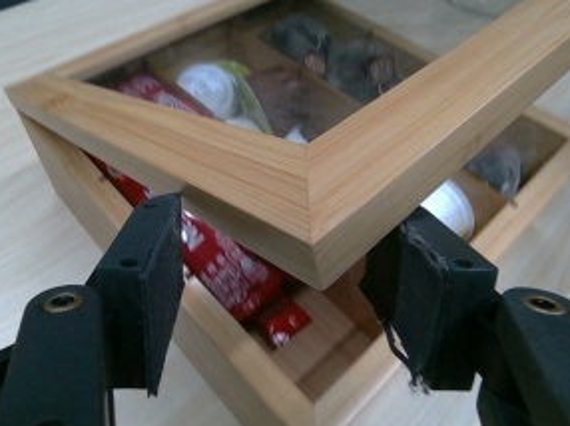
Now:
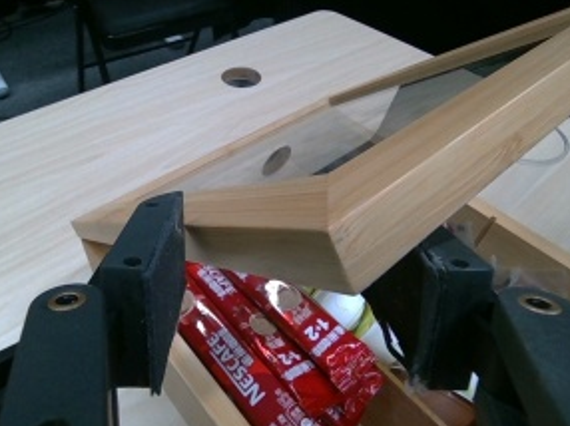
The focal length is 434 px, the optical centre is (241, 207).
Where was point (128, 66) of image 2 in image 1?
hidden
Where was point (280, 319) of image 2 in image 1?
hidden
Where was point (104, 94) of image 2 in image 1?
[60, 0]
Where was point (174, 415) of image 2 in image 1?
hidden
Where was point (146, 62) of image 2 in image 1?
hidden
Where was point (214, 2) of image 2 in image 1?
out of view
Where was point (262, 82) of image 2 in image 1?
out of view
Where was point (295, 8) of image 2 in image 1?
out of view
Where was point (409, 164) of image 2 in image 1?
moved
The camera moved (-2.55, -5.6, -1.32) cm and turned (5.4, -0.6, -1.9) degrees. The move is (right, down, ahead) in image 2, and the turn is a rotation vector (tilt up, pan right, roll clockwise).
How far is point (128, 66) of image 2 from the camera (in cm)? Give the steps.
Match in image 1: hidden, so can't triangulate
Estimated depth ≈ 175.0 cm
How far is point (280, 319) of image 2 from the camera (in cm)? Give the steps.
Match in image 1: hidden, so can't triangulate
Estimated depth ≈ 22.1 cm
